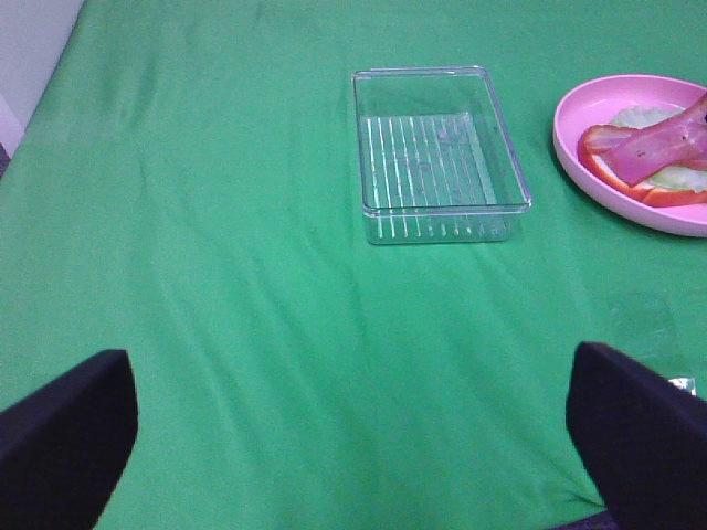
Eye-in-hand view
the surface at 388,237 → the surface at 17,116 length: 38.3 centimeters
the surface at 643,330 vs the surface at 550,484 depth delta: 7.1 centimeters
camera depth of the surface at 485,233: 46.4 centimeters
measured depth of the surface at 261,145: 54.1 centimeters
